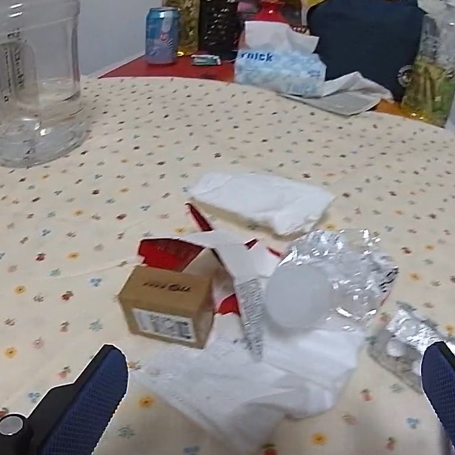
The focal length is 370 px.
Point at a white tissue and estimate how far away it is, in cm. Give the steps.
Location: (264, 202)
Edges: (196, 182), (322, 218)
Size in the image = √((322 − 196)² + (218 − 182)²) = 131 px
Actual size ≈ 10.5 cm
Distance from the camera = focal length × actual size ÷ size in the image = 370 × 10.5 ÷ 131 = 29.7 cm
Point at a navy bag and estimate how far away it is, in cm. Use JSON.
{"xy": [364, 25], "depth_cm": 55.5}
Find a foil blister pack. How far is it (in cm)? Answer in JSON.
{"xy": [412, 340], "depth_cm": 18.5}
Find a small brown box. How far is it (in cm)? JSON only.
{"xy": [167, 307], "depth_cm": 17.9}
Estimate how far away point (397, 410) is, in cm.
18.2
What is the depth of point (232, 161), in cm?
35.6
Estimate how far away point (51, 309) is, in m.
0.20
